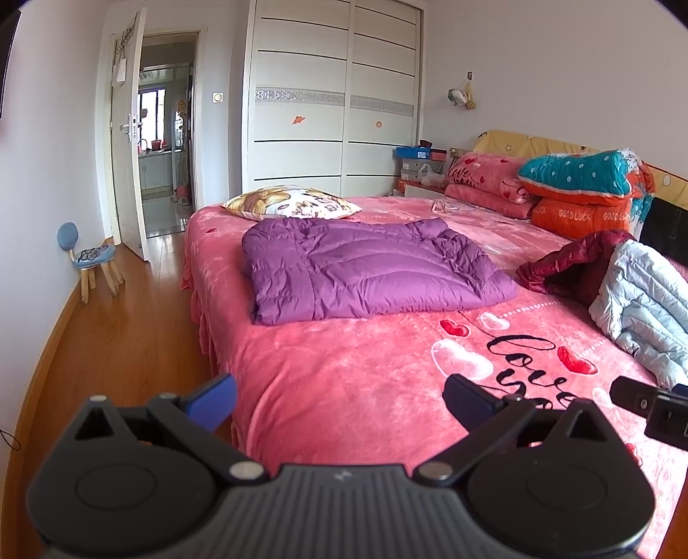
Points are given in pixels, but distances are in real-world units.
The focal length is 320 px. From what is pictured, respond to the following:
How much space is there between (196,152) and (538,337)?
2.583 m

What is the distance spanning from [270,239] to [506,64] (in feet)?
7.307

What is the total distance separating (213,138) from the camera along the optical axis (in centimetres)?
217.2

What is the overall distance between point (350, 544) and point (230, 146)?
8.674 ft

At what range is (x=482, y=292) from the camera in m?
0.539

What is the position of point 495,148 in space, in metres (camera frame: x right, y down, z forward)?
(1.039, -1.041, 1.813)

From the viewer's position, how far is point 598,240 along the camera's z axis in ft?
1.682

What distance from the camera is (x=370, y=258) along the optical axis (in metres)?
0.524

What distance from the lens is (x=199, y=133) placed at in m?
2.104

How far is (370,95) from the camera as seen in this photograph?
7.090 ft

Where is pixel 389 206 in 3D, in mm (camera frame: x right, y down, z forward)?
(212, -424, 1376)

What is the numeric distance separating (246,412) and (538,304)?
0.609m

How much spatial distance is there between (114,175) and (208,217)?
1.675 metres

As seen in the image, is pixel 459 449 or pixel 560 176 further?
pixel 560 176

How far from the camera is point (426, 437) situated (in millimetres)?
303

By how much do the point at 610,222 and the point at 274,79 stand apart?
2.149 meters

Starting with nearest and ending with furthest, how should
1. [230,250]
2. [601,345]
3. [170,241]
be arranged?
[601,345] < [230,250] < [170,241]

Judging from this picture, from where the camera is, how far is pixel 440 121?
2.247 m

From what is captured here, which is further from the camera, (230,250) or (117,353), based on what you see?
(117,353)

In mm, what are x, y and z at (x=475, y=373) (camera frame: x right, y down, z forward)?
(182, 98, 401)

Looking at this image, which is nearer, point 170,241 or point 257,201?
point 257,201

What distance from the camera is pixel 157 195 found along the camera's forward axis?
3.795 m

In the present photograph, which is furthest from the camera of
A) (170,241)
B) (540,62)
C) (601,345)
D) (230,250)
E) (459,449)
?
(170,241)
